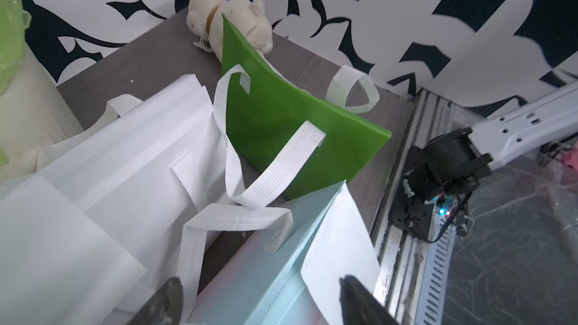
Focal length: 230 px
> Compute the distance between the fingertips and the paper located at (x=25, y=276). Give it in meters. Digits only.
0.160
